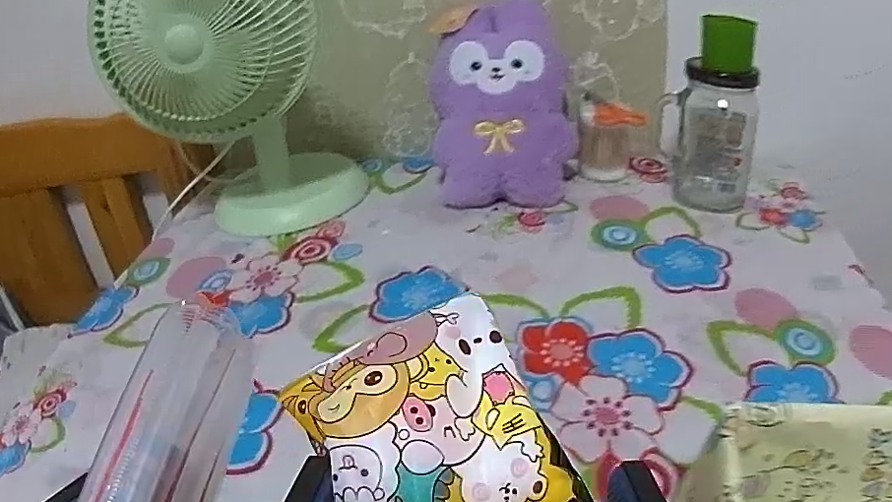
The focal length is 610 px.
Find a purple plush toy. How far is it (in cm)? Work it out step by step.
Position in the image: (500, 106)
Edge pixels: (435, 107), (563, 99)
Apparent span = √((563 - 435)² + (107 - 99)²) = 128 px
True span ≈ 12.5 cm
Distance = focal length · true span / apparent span = 610 · 12.5 / 128 = 59.6 cm
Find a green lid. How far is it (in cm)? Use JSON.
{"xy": [728, 44], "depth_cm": 46.7}
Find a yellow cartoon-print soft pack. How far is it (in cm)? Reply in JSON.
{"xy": [442, 432], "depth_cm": 11.4}
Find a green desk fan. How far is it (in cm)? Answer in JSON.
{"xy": [206, 47], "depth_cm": 41.9}
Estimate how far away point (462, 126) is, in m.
0.558
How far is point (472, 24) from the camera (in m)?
0.572
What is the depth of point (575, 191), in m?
0.605
